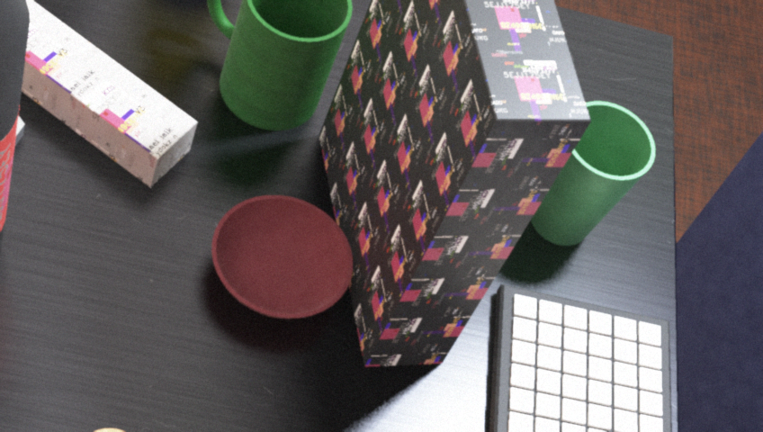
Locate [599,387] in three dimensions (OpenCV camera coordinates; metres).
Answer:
(0.152, 0.120, 1.107)

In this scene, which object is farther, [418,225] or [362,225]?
[362,225]

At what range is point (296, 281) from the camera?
110.6cm

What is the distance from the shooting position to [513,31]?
89.7cm

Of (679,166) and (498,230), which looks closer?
(498,230)

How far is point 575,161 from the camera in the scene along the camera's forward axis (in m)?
1.106

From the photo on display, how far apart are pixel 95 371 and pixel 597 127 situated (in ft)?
1.316

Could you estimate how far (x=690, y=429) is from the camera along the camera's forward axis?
1.457 meters

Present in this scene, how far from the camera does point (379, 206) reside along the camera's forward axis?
1.051 meters

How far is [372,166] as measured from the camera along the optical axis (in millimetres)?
1063

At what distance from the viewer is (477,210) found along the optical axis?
3.068 feet

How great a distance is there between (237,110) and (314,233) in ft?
0.395

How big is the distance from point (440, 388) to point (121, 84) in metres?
0.309

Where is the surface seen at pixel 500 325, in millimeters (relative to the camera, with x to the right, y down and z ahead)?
(84, 77, 1119)

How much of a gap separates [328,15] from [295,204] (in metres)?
0.147

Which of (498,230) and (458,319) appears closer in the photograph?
(498,230)

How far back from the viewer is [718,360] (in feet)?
4.691
